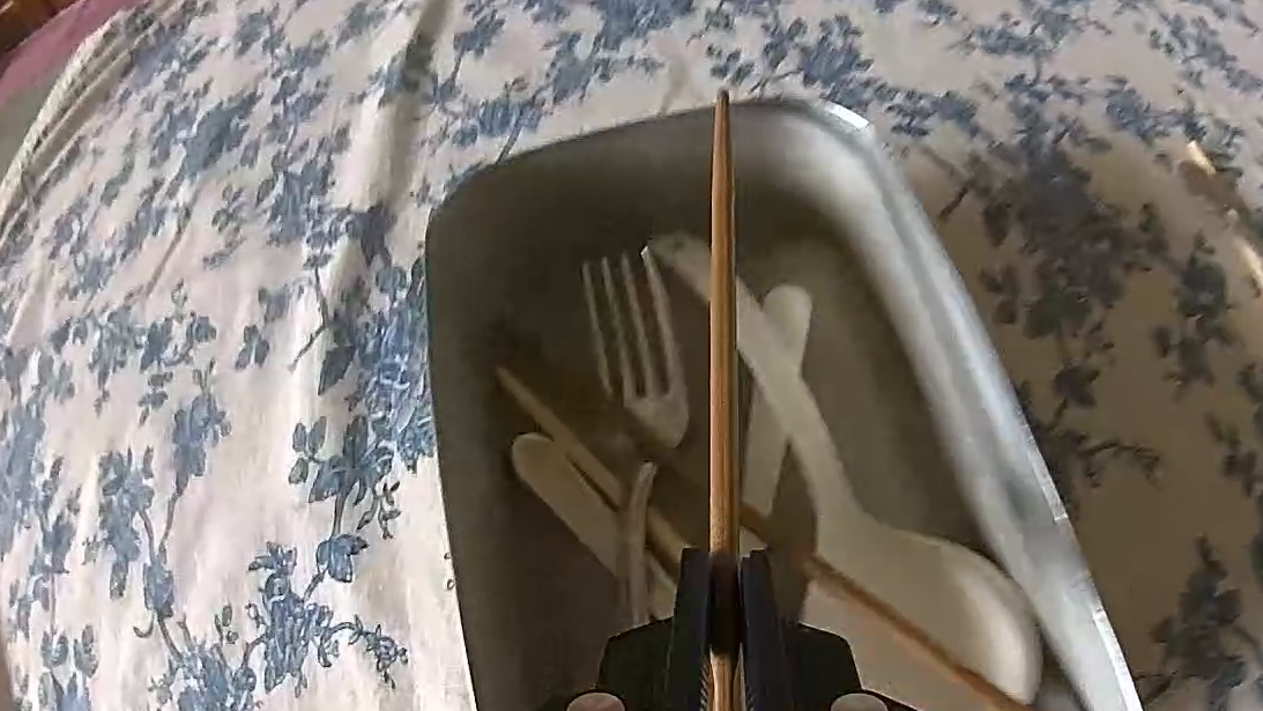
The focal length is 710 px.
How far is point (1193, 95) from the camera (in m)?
0.269
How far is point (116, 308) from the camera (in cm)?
23.2
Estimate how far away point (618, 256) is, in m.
0.208
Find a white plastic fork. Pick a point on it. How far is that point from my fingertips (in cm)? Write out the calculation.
Where the fingertips would meet: pixel (724, 581), depth ≈ 13.1 cm
White plastic fork: pixel (646, 378), depth ≈ 19.7 cm
Ahead = object depth - fingertip depth = 19.7 - 13.1 = 6.6 cm
Right of the fingertips ≈ -2.2 cm
Down from the fingertips ≈ -4.0 cm
Total distance = √(ahead² + right² + down²) = √(6.6² + (-2.2)² + (-4.0)²) = 8.0 cm
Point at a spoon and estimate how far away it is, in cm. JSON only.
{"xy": [948, 587], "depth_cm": 16.7}
